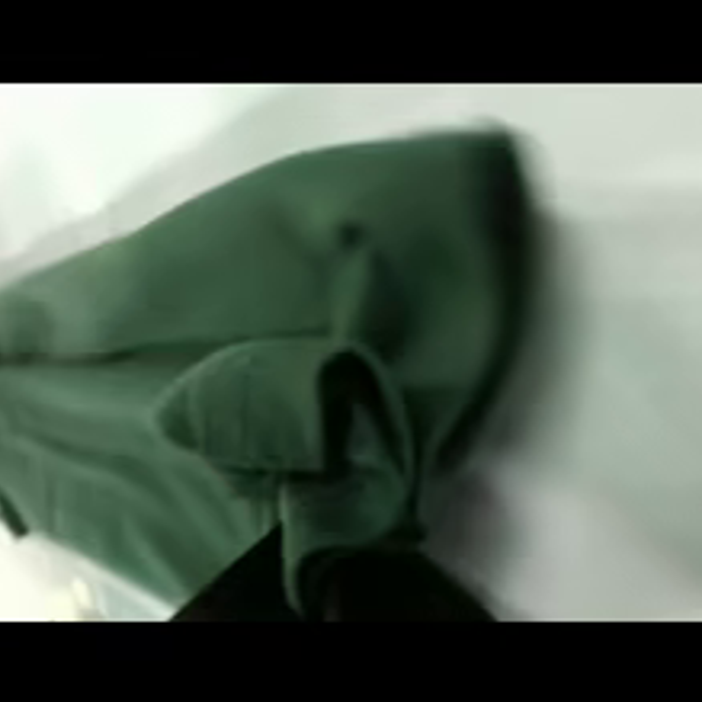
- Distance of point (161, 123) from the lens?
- Around 220 millimeters.
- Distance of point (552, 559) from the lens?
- Around 167 millimeters.
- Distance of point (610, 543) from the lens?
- Around 154 millimeters.
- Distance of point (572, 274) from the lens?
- Around 139 millimeters.
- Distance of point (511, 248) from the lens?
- Around 147 millimeters.
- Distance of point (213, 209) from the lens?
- Around 208 millimeters.
